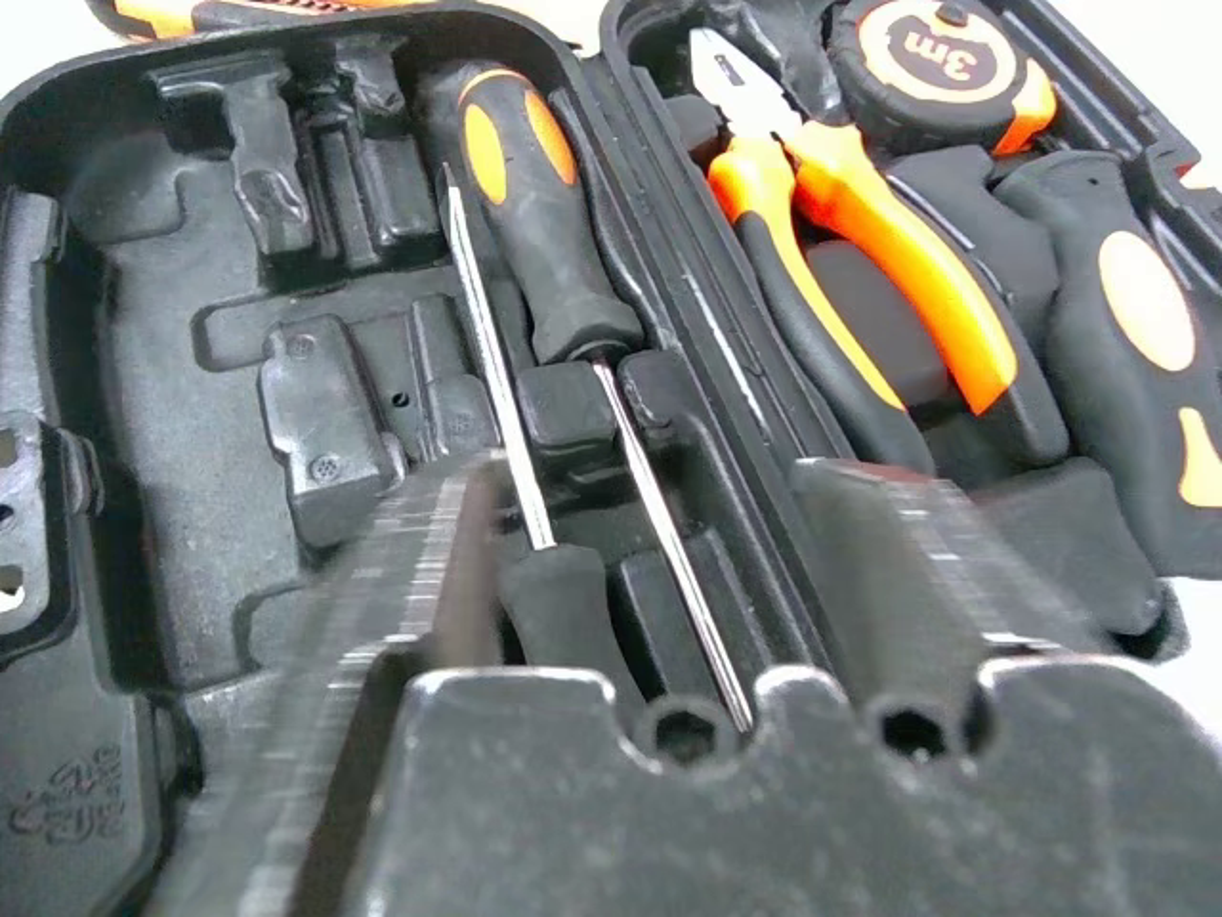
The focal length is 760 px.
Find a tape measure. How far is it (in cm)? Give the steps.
Pixel: (930, 71)
Opposite edges: (839, 78), (1047, 78)
Size in pixels = 1047 - 839 = 208 px
Real size: about 6.0 cm
Depth = focal length * real size / size in pixels = 760 * 6.0 / 208 = 21.9 cm
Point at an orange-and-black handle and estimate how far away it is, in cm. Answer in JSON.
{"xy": [1131, 362], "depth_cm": 16.5}
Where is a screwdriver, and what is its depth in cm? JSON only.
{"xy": [516, 144], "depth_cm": 18.0}
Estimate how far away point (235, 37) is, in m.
0.19
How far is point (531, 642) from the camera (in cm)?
13.5
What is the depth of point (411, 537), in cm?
7.8
